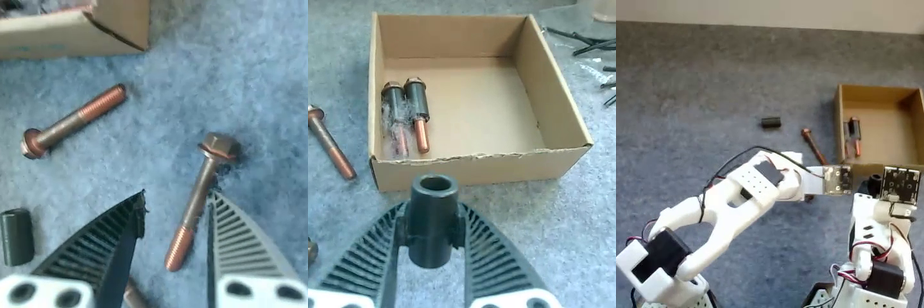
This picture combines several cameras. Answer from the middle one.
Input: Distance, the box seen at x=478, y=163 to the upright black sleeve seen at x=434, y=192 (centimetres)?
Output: Roughly 9.3 centimetres in a straight line.
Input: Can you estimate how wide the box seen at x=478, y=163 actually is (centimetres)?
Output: Probably around 15.4 centimetres.
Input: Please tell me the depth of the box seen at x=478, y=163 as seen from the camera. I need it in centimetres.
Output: 19.8 centimetres.
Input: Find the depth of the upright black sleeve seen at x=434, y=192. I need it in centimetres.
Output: I'd estimate 10.9 centimetres.
